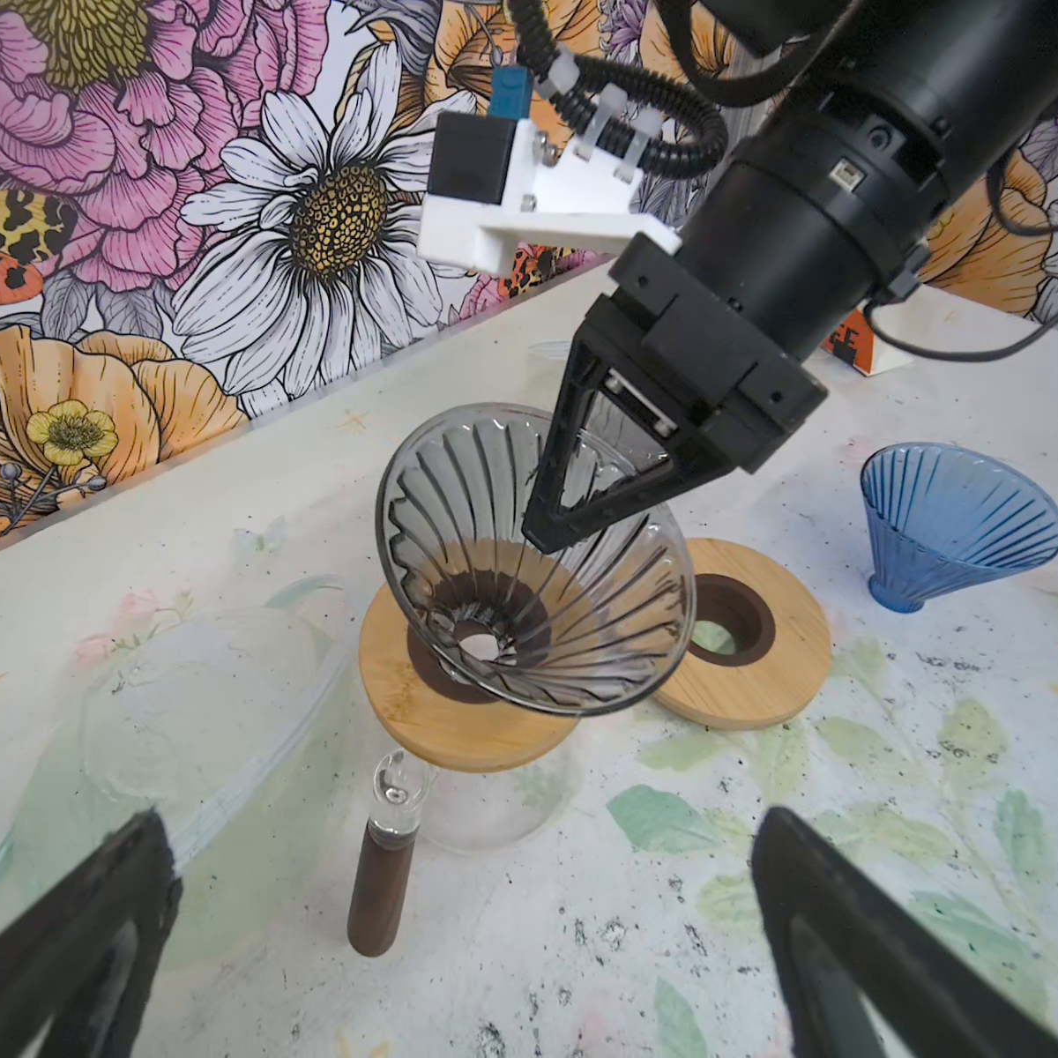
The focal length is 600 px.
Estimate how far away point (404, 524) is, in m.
0.199
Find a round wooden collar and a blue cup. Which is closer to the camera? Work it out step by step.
Round wooden collar: pixel (753, 689), depth ≈ 32.2 cm
Blue cup: pixel (964, 523), depth ≈ 35.5 cm
Depths: 32.2 < 35.5
Closer: round wooden collar
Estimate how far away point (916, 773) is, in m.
0.313
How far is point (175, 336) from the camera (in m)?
0.512
